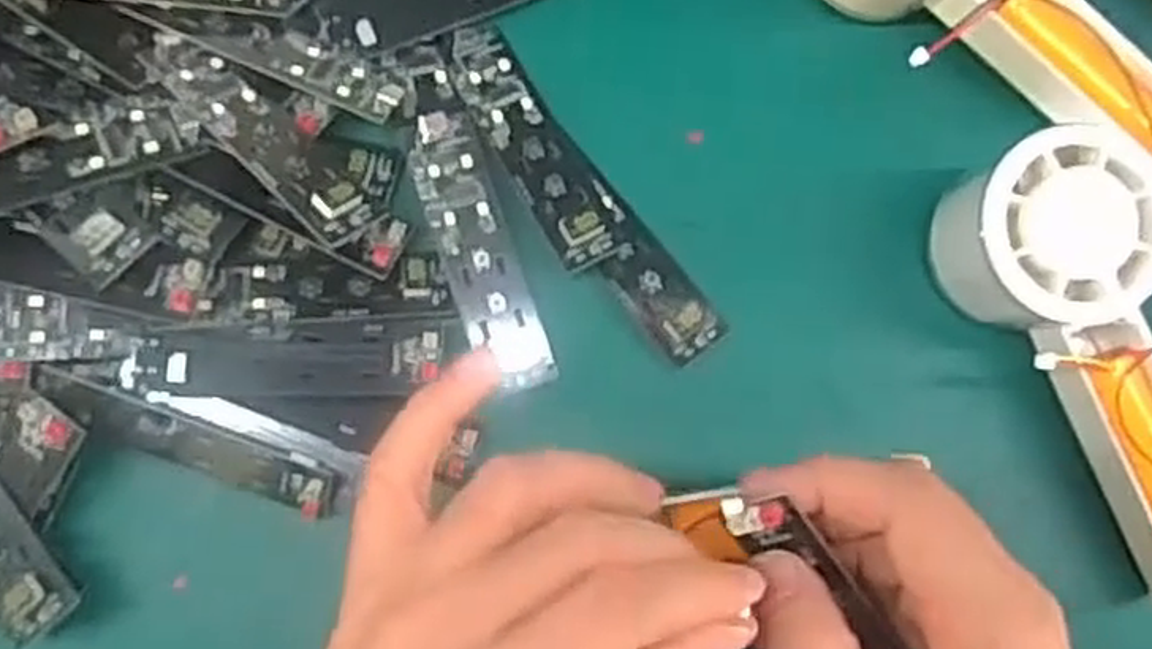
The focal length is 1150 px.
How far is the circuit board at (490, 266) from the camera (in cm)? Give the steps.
Endpoints: (428, 112), (524, 390)
Physical span ≈ 9.4 cm
Span in the image = √((524 - 428)² + (390 - 112)²) = 294 px
Distance = focal length × physical span / span in the image = 1150 × 9.4 / 294 = 36.8 cm
